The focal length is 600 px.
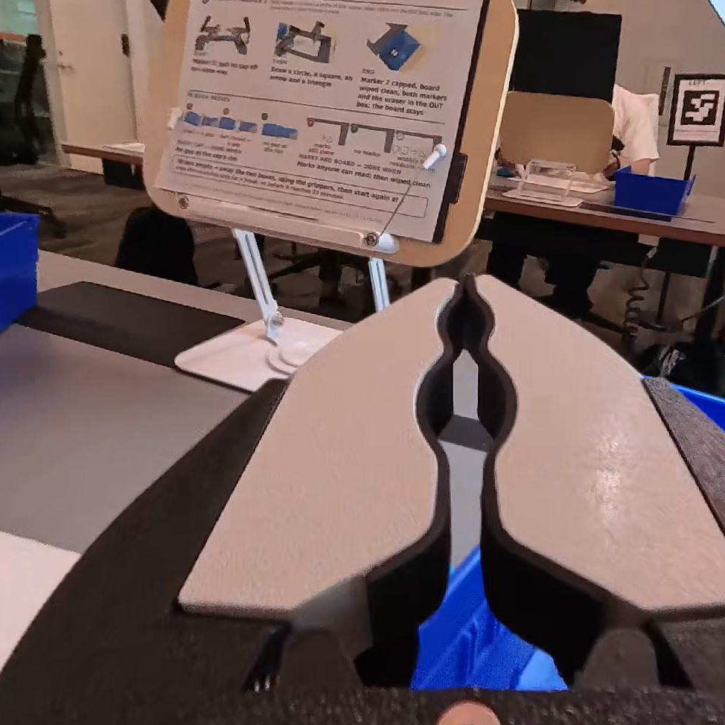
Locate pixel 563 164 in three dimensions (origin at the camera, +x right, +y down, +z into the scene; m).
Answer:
(0.634, -0.613, 1.737)

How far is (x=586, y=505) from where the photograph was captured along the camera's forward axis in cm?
7.2

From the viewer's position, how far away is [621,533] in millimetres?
68

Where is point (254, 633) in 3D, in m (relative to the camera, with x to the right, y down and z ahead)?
(-0.010, 0.028, 0.067)

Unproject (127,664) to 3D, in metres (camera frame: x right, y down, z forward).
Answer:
(-0.022, 0.029, 0.066)

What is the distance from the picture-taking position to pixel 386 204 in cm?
48.8

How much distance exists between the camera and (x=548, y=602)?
68 millimetres

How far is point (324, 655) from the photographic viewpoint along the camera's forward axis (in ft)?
0.204

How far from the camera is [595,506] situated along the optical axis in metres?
0.072

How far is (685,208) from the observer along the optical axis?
67.02 inches

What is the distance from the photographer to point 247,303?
798 mm

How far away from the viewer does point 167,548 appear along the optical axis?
76 mm
